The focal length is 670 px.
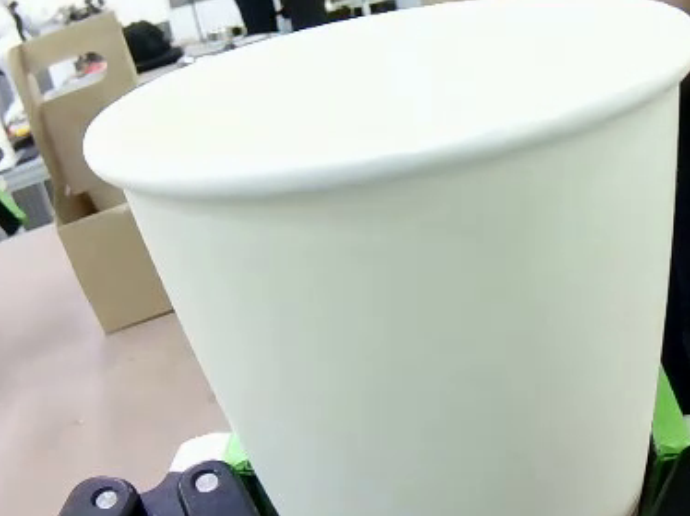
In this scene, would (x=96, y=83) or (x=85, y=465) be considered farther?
(x=96, y=83)

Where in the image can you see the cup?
(419, 275)

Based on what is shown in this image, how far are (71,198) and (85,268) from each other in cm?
8.1

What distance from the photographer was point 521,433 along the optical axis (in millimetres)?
76

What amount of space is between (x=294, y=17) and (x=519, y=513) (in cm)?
450.7

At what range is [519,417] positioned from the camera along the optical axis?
0.245 feet

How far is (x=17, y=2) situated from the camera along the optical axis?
1940mm

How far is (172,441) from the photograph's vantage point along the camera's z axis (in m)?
0.356

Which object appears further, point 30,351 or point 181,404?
point 30,351

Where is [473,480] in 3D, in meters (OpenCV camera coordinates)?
(0.015, 0.028, 0.080)

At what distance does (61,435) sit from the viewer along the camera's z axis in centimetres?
38.3

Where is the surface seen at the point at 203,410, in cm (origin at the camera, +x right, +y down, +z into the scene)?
(-8.2, 8.8, 37.7)

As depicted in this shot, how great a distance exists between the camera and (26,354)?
19.39 inches

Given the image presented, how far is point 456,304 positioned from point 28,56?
0.501 m

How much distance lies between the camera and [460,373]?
70 millimetres

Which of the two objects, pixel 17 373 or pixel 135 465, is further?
pixel 17 373

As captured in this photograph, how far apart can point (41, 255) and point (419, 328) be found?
72.0cm

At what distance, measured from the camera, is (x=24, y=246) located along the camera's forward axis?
0.741 meters
